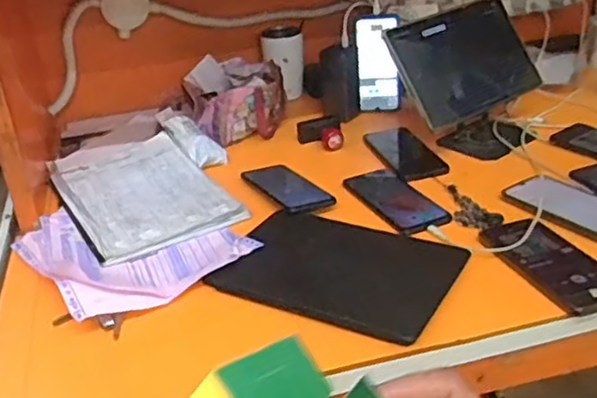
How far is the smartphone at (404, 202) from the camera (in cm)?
87.7
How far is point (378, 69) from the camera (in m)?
1.139
